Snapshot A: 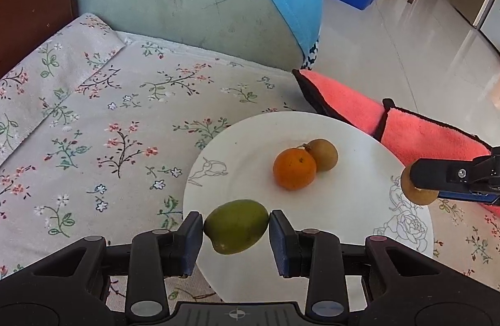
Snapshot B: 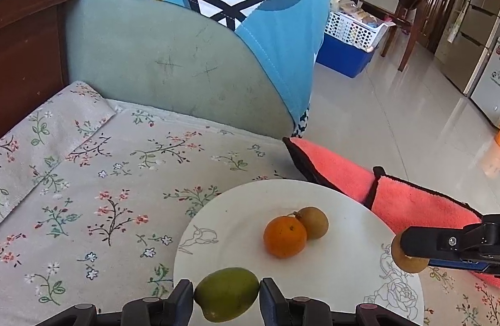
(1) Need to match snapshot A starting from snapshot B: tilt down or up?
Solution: down
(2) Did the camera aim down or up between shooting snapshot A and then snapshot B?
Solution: up
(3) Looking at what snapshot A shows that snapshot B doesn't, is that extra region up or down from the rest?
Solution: down
